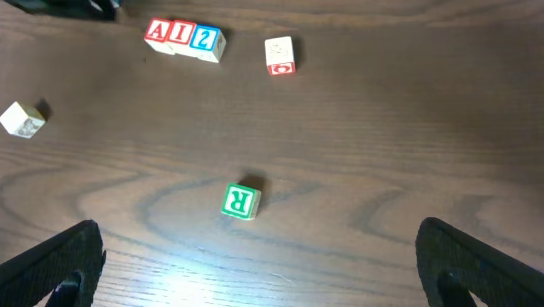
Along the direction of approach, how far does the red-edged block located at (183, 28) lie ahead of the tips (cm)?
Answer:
about 31.6 centimeters
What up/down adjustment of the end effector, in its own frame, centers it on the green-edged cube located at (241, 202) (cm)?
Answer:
12.6 centimeters down
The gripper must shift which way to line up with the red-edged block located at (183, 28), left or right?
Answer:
left
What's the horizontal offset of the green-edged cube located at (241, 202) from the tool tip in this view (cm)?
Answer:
1.4 centimeters to the left
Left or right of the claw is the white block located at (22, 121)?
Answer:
left
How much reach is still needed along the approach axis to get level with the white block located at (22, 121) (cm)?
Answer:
about 28.3 centimeters
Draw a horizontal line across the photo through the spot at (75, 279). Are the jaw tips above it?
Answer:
yes
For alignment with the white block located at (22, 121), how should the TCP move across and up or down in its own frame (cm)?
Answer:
28.5 centimeters to the left and 8.5 centimeters down
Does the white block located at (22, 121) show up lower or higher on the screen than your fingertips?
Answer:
higher
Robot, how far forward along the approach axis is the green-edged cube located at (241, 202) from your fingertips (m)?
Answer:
about 0.182 meters
